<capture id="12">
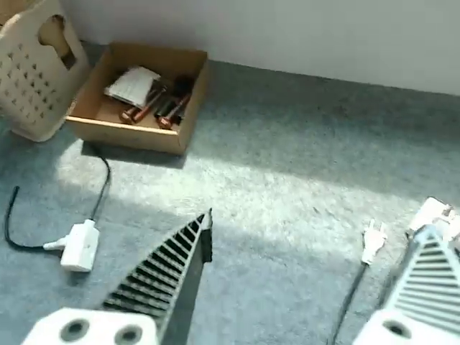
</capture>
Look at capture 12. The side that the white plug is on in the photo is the left.
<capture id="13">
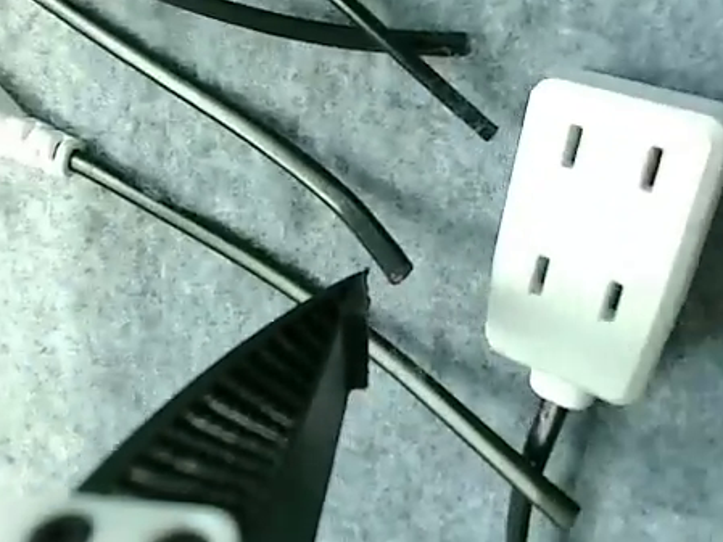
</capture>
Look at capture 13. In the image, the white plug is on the right.
